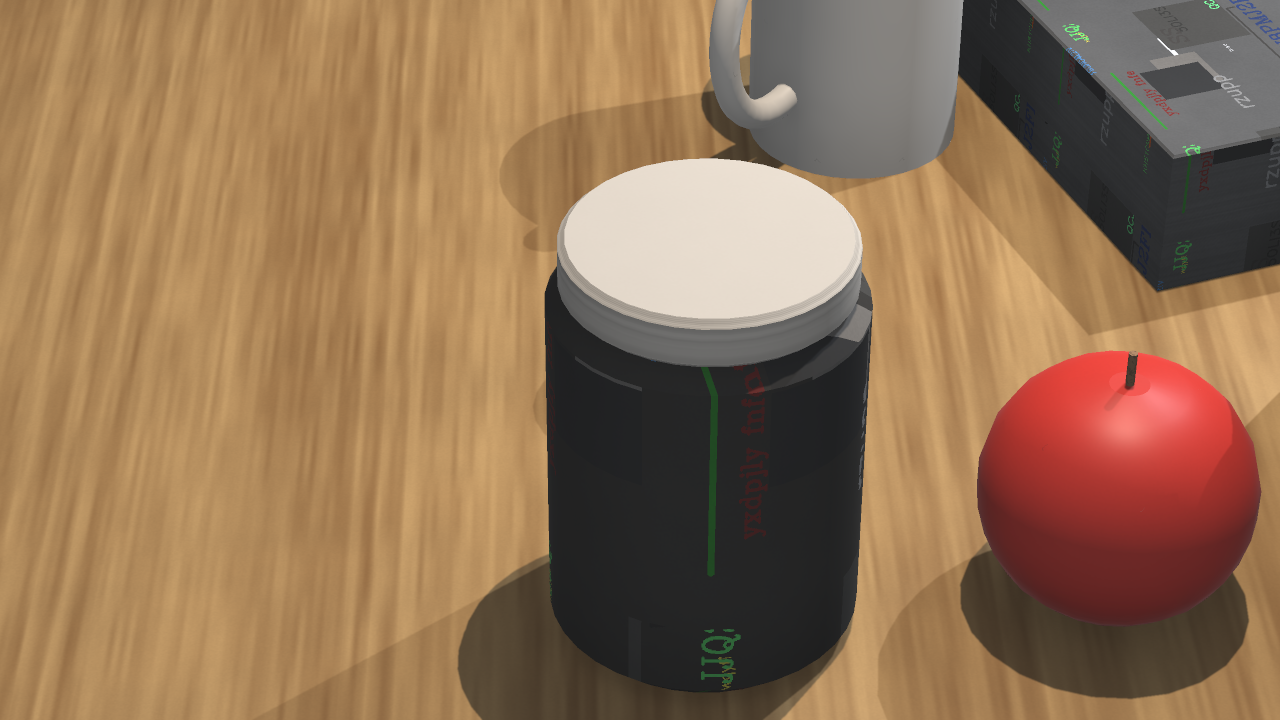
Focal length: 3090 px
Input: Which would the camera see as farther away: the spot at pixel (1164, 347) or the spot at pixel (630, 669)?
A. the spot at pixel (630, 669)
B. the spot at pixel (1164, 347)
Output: B
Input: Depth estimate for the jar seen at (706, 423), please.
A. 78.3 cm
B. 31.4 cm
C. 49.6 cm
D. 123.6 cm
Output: A
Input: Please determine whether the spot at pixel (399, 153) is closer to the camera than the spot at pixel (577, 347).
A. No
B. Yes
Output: A
